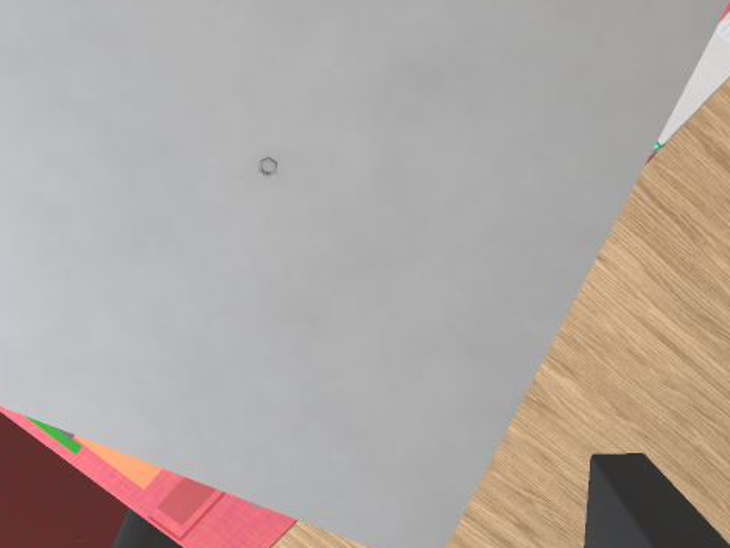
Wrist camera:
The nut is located 299 mm from the end effector's fingertips.
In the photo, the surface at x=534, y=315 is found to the right of the gripper.
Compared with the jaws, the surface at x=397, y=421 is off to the right.
